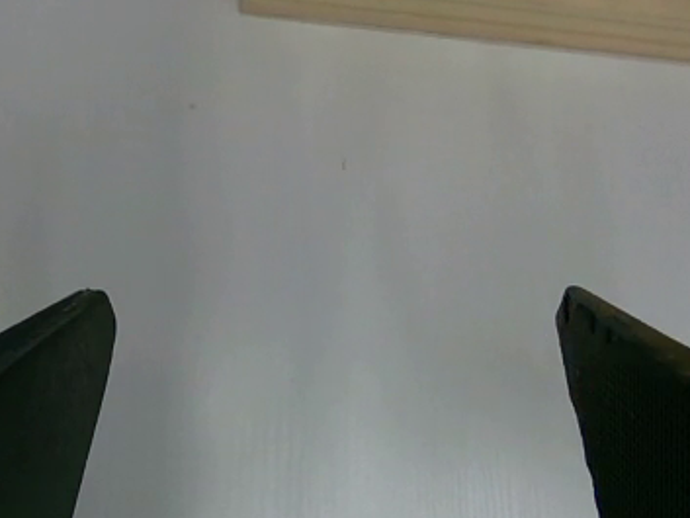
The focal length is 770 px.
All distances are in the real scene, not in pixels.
dist the spot at pixel (26,165) to the spot at pixel (667,427)?
13.4 inches

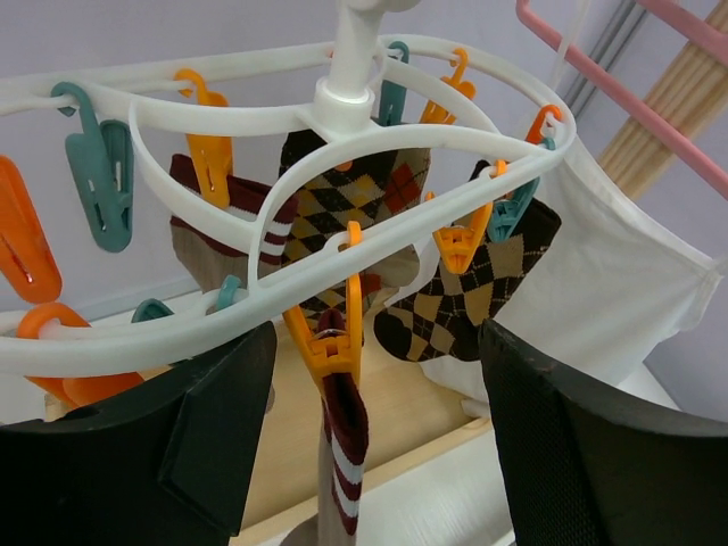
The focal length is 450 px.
dist the spot at pixel (557,407) to the spot at pixel (461,458)?
22.0 inches

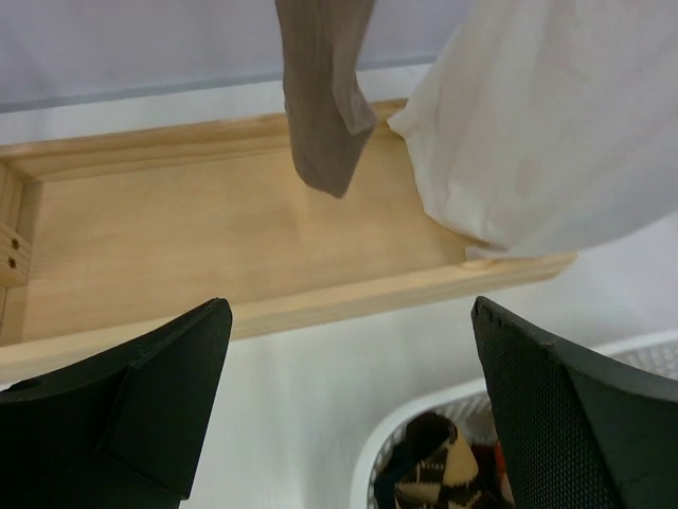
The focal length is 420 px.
dist the spot at pixel (452,48) to the spot at pixel (518,209)?
7.3 inches

